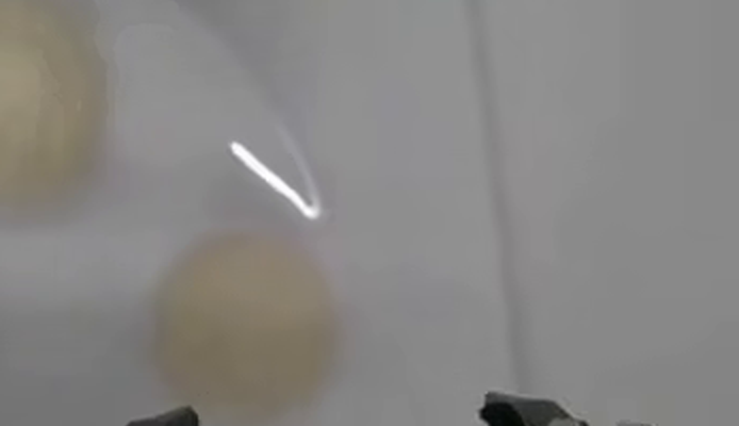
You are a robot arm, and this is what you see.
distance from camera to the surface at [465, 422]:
44.2 centimeters
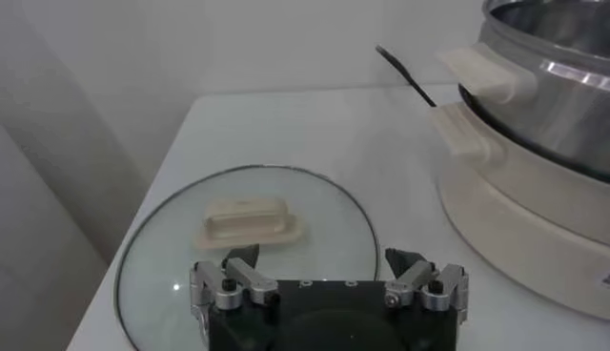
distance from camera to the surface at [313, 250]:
35.2 centimeters
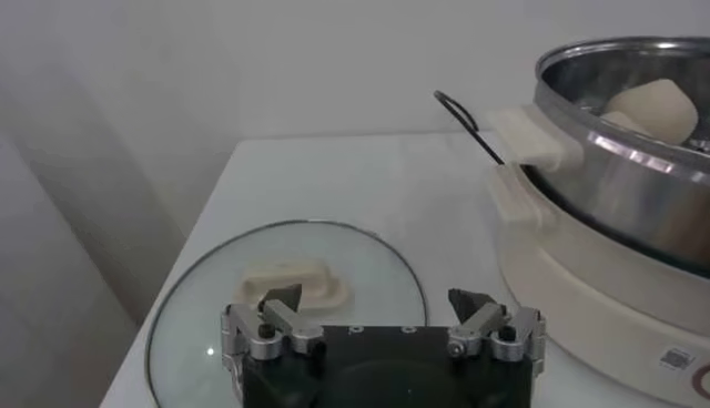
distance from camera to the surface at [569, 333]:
32.7 centimeters
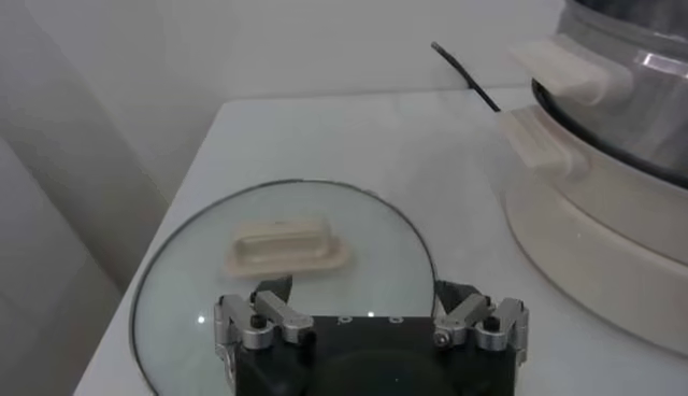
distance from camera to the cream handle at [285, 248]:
30.8 centimeters
